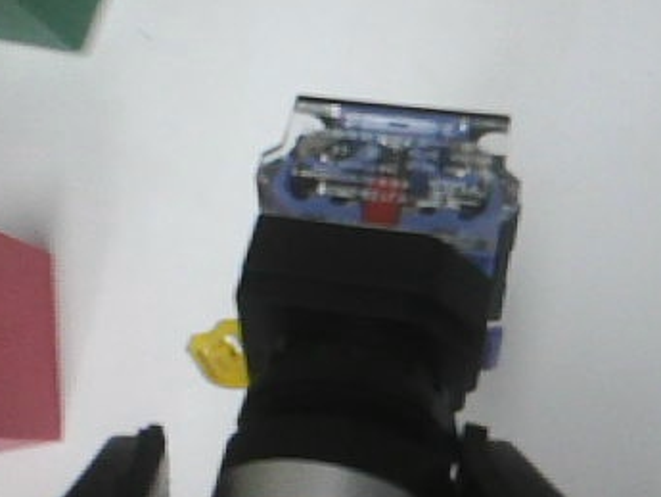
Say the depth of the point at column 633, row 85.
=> 26.5 cm
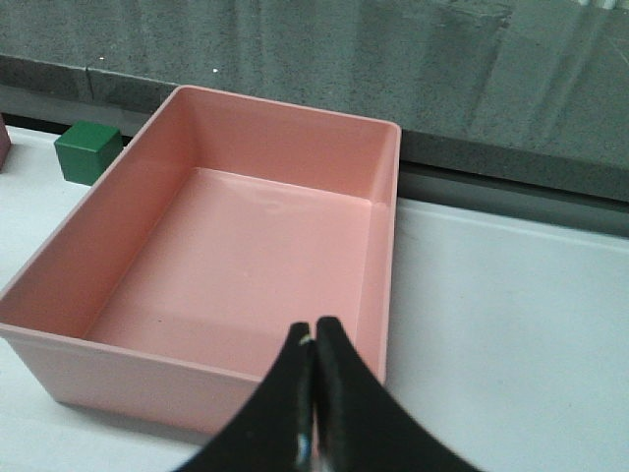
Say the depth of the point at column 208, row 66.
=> 57.1 cm
